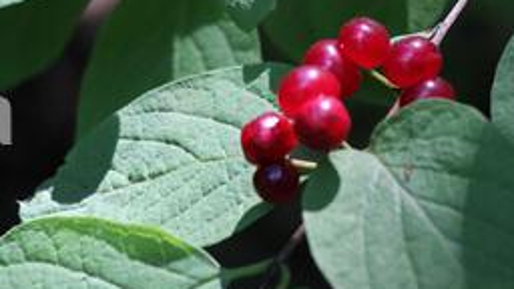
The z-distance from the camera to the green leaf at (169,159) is 26.7 centimeters.
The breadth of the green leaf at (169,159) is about 2.1 centimeters.
